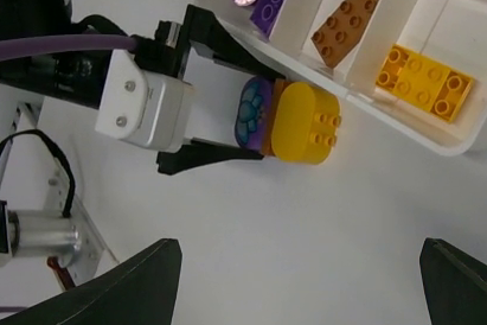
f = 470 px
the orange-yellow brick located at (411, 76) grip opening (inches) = 1.2
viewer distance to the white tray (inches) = 11.8
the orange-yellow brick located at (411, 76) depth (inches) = 12.2
